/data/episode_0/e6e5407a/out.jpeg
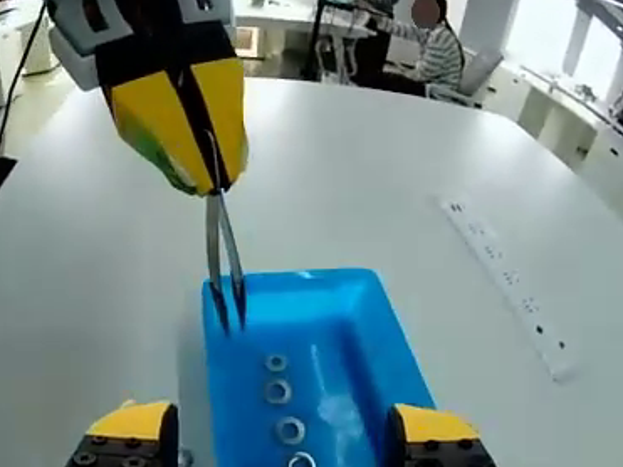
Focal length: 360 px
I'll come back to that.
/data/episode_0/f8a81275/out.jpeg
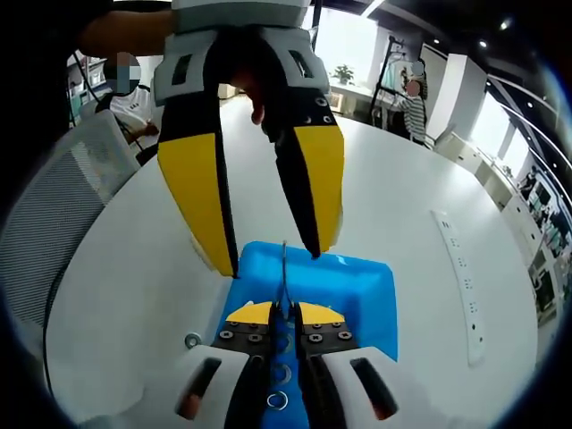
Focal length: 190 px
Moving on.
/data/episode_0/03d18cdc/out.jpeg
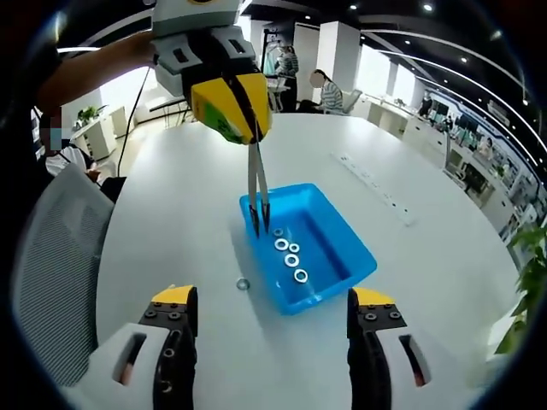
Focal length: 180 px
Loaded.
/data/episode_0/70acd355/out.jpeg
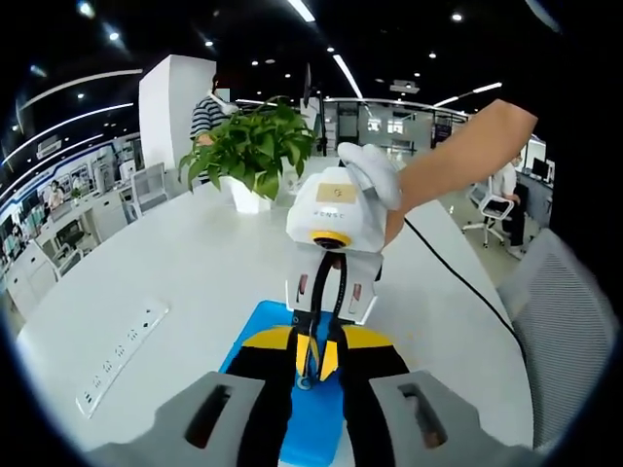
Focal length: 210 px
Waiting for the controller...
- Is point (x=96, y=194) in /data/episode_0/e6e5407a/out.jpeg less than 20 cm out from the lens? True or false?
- False.
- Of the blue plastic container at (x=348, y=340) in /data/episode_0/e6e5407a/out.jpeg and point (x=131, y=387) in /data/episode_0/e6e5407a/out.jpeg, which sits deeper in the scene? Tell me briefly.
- The blue plastic container at (x=348, y=340) in /data/episode_0/e6e5407a/out.jpeg, by depth.
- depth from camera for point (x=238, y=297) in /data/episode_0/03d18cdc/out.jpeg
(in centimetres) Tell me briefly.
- Looks like 20 cm.
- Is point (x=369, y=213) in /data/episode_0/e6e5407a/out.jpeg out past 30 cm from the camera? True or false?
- True.
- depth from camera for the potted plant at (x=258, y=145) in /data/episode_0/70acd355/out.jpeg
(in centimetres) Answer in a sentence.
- The camera is 43 cm from the potted plant at (x=258, y=145) in /data/episode_0/70acd355/out.jpeg.
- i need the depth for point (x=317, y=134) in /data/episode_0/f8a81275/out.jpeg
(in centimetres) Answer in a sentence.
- The depth is 6 cm.
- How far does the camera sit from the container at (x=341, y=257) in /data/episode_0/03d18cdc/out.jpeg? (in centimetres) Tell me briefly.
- Approximately 23 cm.
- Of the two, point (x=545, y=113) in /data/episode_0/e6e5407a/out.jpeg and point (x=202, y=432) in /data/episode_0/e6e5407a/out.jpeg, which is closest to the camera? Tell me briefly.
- Should be point (x=202, y=432) in /data/episode_0/e6e5407a/out.jpeg.
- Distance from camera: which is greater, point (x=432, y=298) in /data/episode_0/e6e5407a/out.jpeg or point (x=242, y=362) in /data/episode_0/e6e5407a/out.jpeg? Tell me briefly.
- Point (x=432, y=298) in /data/episode_0/e6e5407a/out.jpeg, I'd say.
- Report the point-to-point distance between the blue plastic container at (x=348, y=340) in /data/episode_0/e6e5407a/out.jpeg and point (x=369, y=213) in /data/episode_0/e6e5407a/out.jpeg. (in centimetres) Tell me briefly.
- Somewhere around 18 cm.
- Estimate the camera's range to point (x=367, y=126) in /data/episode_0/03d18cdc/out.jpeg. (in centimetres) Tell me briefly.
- About 82 cm from the camera.
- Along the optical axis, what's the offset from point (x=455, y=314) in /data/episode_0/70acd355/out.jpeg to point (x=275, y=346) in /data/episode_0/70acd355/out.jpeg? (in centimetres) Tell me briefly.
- Estimated -17 cm.
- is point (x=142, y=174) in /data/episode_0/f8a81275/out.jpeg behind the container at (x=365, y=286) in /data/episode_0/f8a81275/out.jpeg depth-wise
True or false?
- True.
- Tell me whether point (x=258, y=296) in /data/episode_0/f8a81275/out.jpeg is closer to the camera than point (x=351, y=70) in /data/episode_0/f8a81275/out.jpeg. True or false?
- True.
